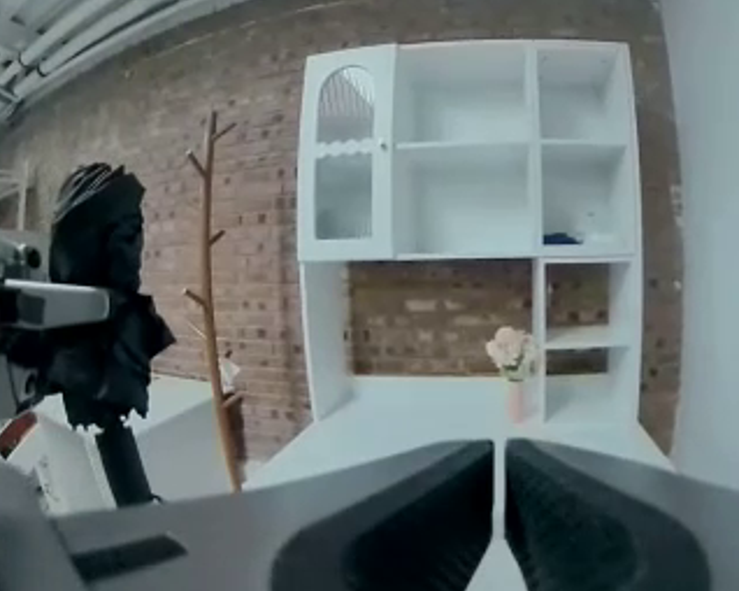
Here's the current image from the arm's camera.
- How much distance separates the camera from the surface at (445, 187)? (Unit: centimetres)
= 115
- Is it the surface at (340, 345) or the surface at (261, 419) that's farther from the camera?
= surface at (261, 419)
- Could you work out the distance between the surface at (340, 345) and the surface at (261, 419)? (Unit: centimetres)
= 64
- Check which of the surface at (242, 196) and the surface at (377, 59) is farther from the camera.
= surface at (242, 196)
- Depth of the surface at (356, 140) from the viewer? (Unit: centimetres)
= 100
